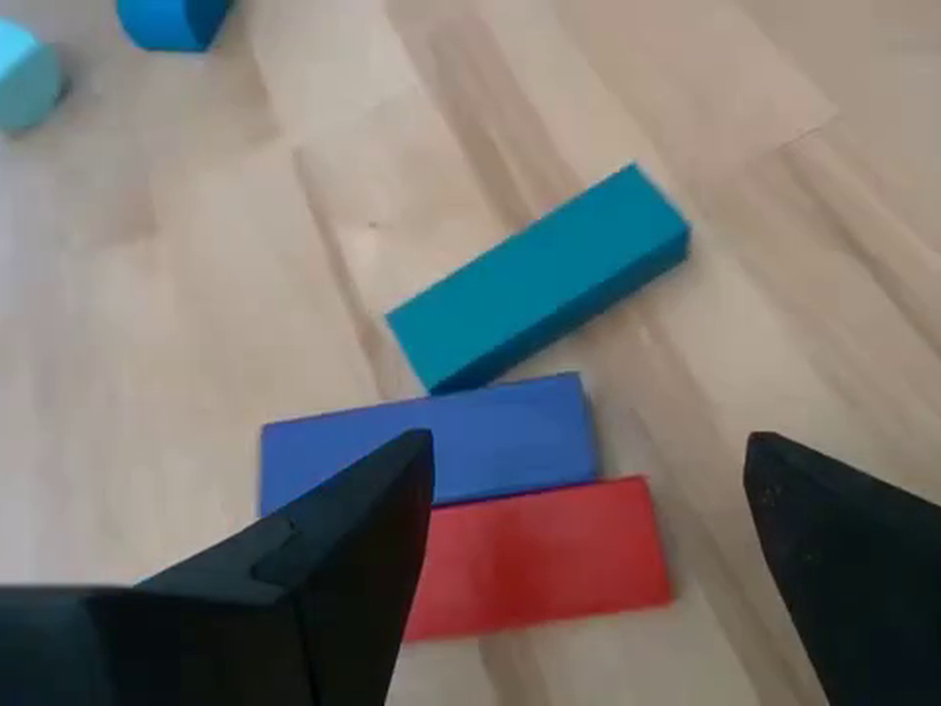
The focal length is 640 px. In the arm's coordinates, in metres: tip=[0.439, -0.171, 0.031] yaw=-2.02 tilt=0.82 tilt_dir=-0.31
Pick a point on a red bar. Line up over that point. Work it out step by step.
Red bar: at (540, 557)
Where the gripper would land: (595, 495)
Gap right in the image ≈ -0.011 m
Gap up in the image ≈ -0.011 m
Image right, in the arm's axes = (cos(yaw), sin(yaw)) = (cos(-2.02), sin(-2.02)) = (-0.434, -0.901)
Image up, in the arm's axes = (-sin(yaw), cos(yaw)) = (0.901, -0.434)
Move = gap right × image right + gap up × image up = -0.011 × (-0.434, -0.901) + (-0.011) × (0.901, -0.434) = (-0.005, 0.015) m
New position = tip + move = (0.439, -0.171) + (-0.005, 0.015) = (0.434, -0.156) m
Length of the move = √((-0.005)² + 0.015²) = 0.016 m
Lined up to begin with (within 0.02 m)? 0.016 < 0.02, so yes
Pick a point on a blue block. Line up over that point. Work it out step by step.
Blue block: at (557, 273)
Where the gripper would land: (595, 495)
Gap right in the image ≈ -0.006 m
Gap up in the image ≈ 0.052 m
Image right, in the arm's axes = (cos(yaw), sin(yaw)) = (cos(-2.02), sin(-2.02)) = (-0.434, -0.901)
Image up, in the arm's axes = (-sin(yaw), cos(yaw)) = (0.901, -0.434)
Move = gap right × image right + gap up × image up = -0.006 × (-0.434, -0.901) + 0.052 × (0.901, -0.434) = (0.049, -0.017) m
New position = tip + move = (0.439, -0.171) + (0.049, -0.017) = (0.488, -0.188) m
Length of the move = √(0.049² + (-0.017)²) = 0.052 m
Lined up to begin with (within 0.02 m)? 0.052 ≥ 0.02, so no
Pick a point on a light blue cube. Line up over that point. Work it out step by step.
Light blue cube: at (0, 81)
Where the gripper would land: (595, 495)
Gap right in the image ≈ -0.193 m
Gap up in the image ≈ 0.149 m
Image right, in the arm's axes = (cos(yaw), sin(yaw)) = (cos(-2.02), sin(-2.02)) = (-0.434, -0.901)
Image up, in the arm's axes = (-sin(yaw), cos(yaw)) = (0.901, -0.434)
Move = gap right × image right + gap up × image up = -0.193 × (-0.434, -0.901) + 0.149 × (0.901, -0.434) = (0.218, 0.109) m
New position = tip + move = (0.439, -0.171) + (0.218, 0.109) = (0.657, -0.062) m
Length of the move = √(0.218² + 0.109²) = 0.244 m
Lined up to begin with (within 0.02 m)? 0.244 ≥ 0.02, so no
